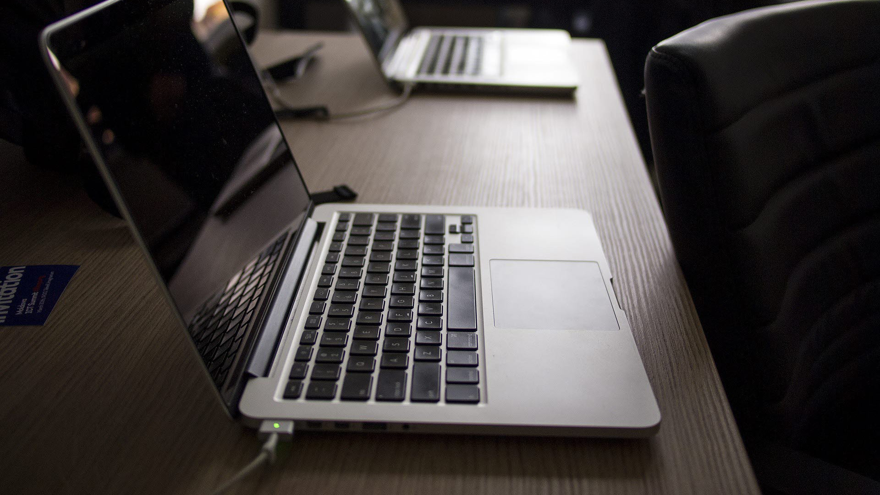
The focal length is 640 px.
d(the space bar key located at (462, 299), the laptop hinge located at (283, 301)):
11.5 cm
